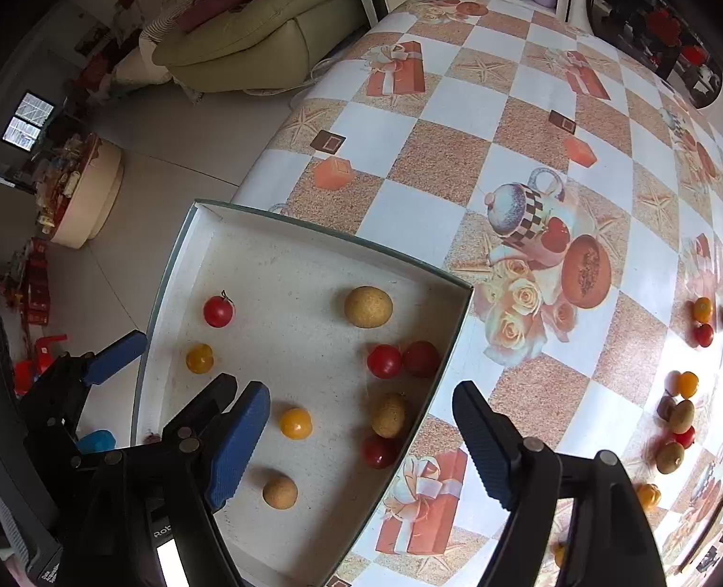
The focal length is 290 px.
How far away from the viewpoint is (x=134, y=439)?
183 mm

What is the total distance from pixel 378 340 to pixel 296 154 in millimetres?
164

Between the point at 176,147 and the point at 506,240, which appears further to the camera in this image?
the point at 176,147

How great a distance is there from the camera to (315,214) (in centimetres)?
20.9

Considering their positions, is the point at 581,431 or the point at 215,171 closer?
the point at 581,431

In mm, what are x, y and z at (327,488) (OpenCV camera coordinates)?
(-23, 135, 167)

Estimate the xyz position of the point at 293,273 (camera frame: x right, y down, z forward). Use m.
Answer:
(-0.048, -0.014, 0.199)

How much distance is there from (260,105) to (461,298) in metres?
1.32

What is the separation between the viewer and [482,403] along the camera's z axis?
0.293ft

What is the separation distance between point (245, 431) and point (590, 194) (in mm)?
255

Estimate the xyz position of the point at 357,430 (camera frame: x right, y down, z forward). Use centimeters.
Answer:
(-0.2, 8.7, 17.1)

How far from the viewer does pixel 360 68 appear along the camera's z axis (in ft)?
0.73

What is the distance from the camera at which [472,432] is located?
89 millimetres

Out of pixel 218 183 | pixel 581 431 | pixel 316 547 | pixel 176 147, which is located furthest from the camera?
pixel 176 147

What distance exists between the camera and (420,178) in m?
0.20

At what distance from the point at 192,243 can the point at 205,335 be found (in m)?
0.08

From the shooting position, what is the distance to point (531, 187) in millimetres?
173

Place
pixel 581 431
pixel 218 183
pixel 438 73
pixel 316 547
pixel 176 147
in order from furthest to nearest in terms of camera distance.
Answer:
1. pixel 176 147
2. pixel 218 183
3. pixel 438 73
4. pixel 316 547
5. pixel 581 431

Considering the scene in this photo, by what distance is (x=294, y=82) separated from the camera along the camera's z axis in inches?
32.46

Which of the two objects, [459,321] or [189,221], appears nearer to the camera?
[459,321]

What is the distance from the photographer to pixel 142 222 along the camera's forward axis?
1.14 m

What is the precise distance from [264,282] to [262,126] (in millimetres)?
1104

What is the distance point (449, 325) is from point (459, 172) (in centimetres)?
11.0
